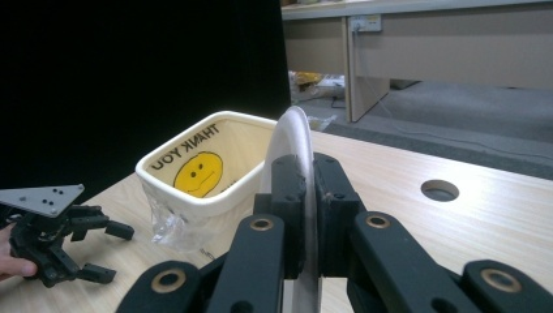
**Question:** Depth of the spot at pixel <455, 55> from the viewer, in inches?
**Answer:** Approx. 53.2 inches

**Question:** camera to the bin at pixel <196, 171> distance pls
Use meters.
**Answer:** Approx. 0.411 meters

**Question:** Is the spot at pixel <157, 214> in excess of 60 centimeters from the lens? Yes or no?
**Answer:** No

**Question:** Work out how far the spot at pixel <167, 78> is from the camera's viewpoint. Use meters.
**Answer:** Approx. 1.324 meters

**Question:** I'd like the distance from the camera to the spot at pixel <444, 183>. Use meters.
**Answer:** Approx. 0.431 meters

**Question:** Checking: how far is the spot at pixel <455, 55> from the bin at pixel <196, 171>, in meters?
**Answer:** Approx. 1.448 meters

